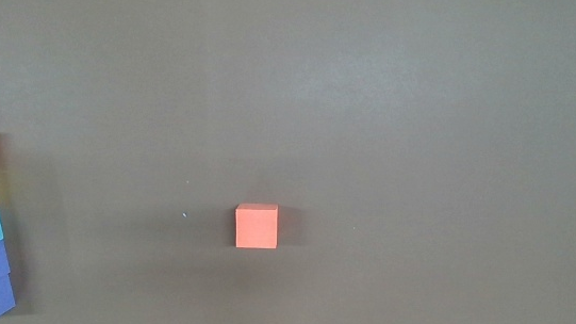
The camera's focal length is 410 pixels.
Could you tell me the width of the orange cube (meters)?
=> 0.061
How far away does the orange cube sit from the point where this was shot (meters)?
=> 0.625
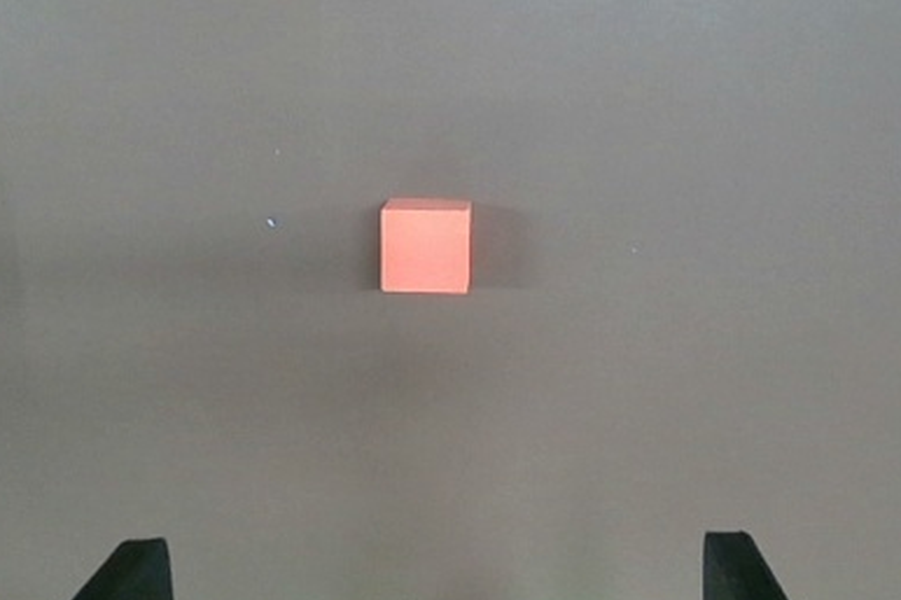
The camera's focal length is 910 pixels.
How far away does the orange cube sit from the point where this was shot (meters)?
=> 0.642
